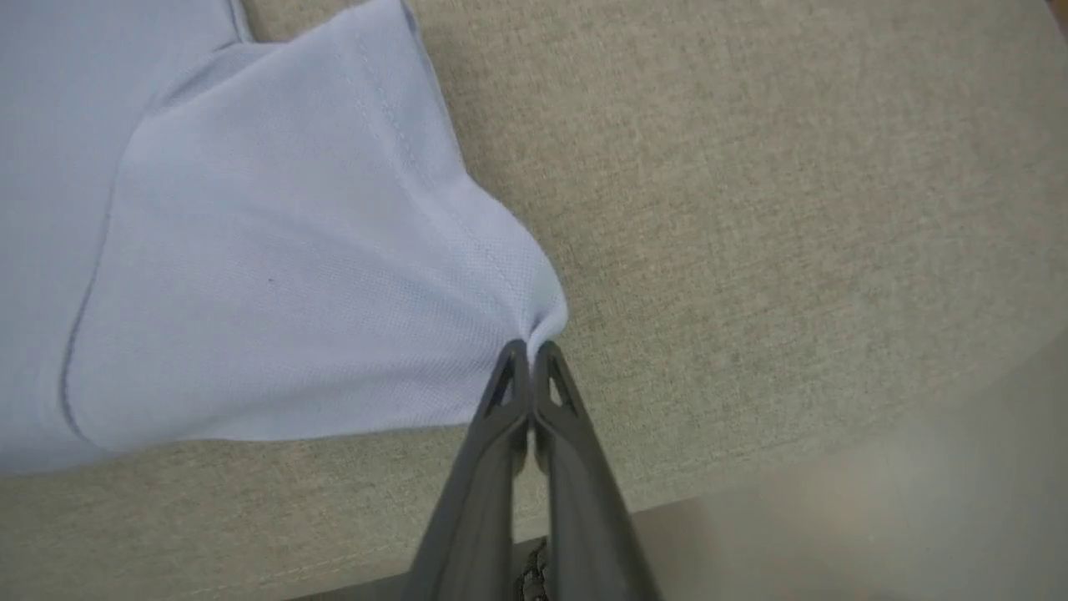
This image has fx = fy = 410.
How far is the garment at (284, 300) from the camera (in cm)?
13.4
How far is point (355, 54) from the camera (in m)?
0.12
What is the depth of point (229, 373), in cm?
13.4
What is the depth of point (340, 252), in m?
0.13
